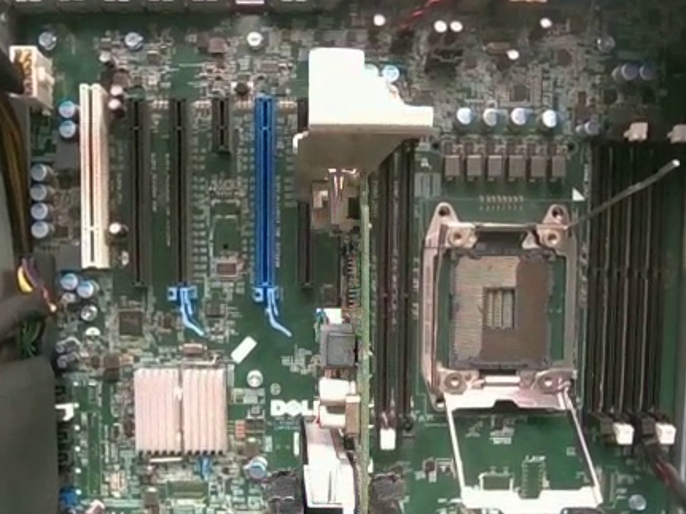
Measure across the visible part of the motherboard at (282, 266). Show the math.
Physical size ≈ 30.7 cm
Opposite edges: (57, 262), (676, 275)
Size in pixels = sqrt((676 - 57)^2 + (275 - 262)^2) = 619 px
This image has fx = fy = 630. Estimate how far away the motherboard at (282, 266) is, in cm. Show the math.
Distance from the camera = focal length * physical size / size in pixels = 630 * 30.7 / 619 = 31.2 cm
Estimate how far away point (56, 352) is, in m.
0.305
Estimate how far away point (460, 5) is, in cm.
29.2
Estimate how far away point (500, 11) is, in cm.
29.2
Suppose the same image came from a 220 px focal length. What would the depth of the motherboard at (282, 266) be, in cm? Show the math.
Distance from the camera = focal length * physical size / size in pixels = 220 * 30.7 / 619 = 10.9 cm
